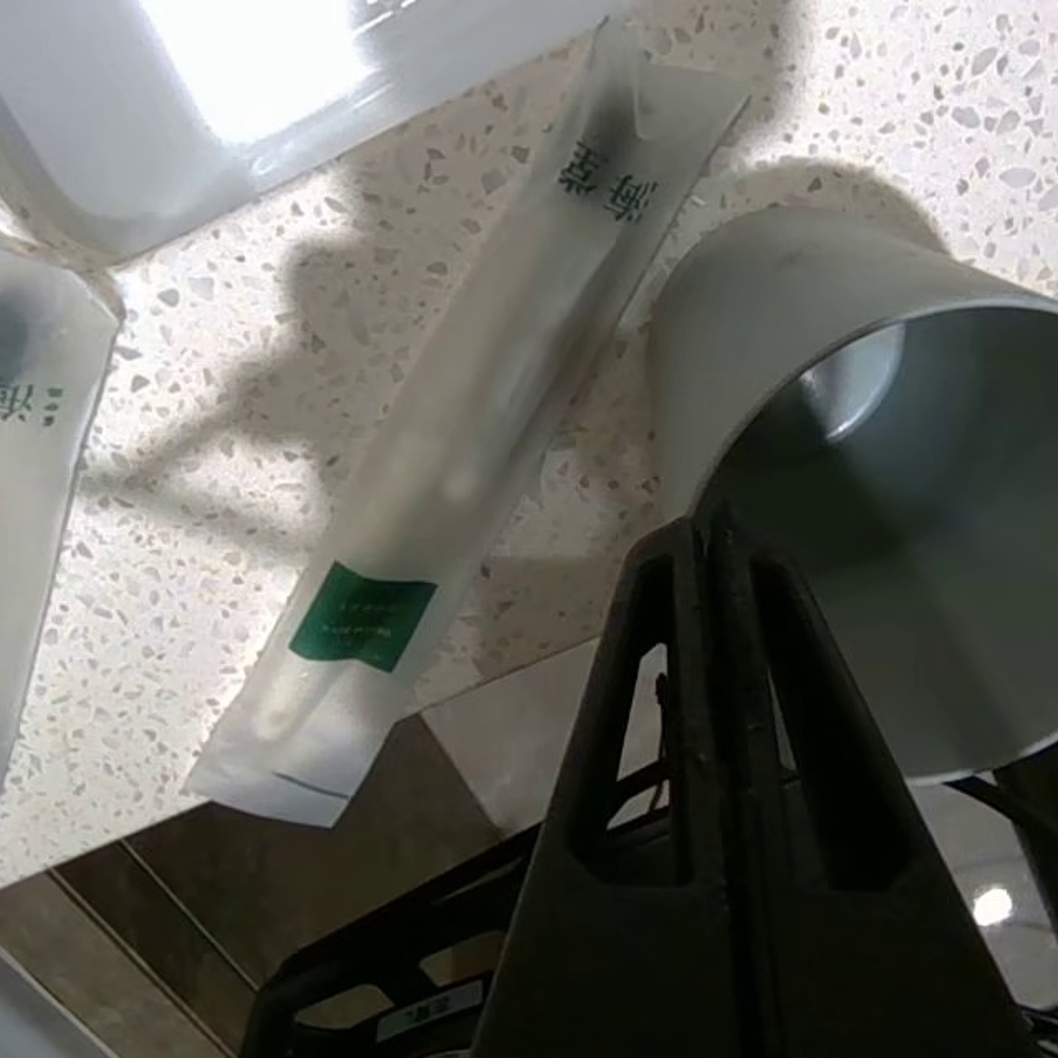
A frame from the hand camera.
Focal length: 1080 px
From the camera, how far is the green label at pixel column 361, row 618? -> 26.1 cm
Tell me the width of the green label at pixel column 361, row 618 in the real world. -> 2.6 cm
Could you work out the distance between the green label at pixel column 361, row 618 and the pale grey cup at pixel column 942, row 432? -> 14.0 cm
